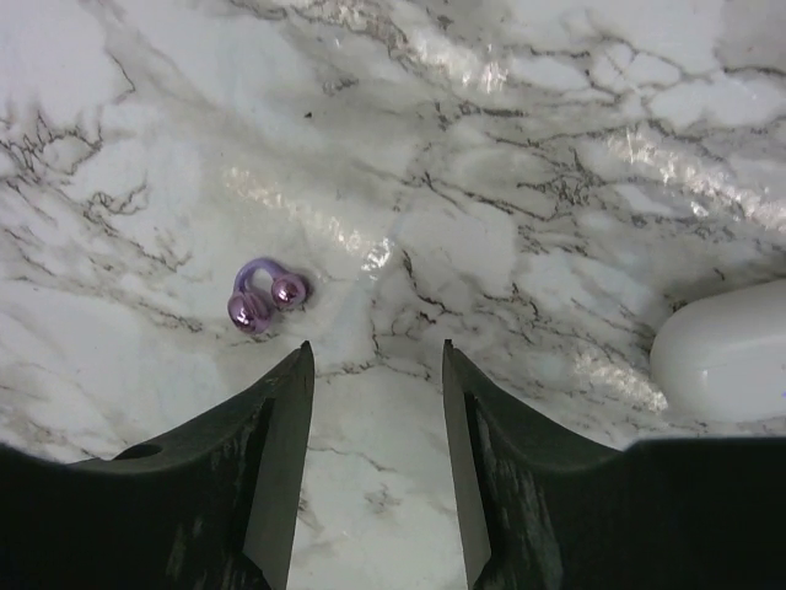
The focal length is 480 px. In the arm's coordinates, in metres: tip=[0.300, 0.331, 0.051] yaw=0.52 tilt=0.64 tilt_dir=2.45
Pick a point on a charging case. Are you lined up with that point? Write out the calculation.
Charging case: at (719, 350)
Going straight down, the gripper lands at: (403, 325)
Error right in the picture ≈ 0.098 m
Error up in the picture ≈ 0.007 m, ignoring height (the point only appears below the landing spot because of the viewpoint)
Picture right, in the arm's axes = (cos(yaw), sin(yaw)) = (cos(0.52), sin(0.52)) = (0.868, 0.497)
Picture up, in the arm's axes = (-sin(yaw), cos(yaw)) = (-0.497, 0.868)
Move = error right * picture right + error up * picture up = 0.098 * (0.868, 0.497) + 0.007 * (-0.497, 0.868) = (0.082, 0.055) m
New position = tip + move = (0.300, 0.331) + (0.082, 0.055) = (0.382, 0.386) m
Length of the move = sqrt(0.082^2 + 0.055^2) = 0.099 m
Lined up (within 0.02 m)? 0.099 >= 0.02, so no
